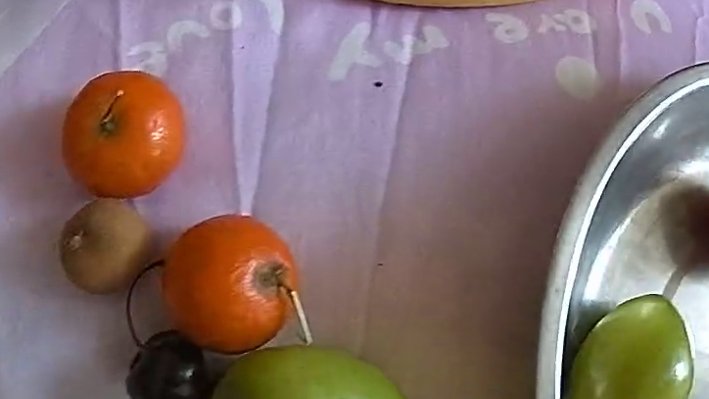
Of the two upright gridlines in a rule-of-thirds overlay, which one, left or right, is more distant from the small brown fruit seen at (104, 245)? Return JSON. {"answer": "right"}
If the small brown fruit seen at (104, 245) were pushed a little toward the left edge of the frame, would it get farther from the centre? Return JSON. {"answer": "yes"}
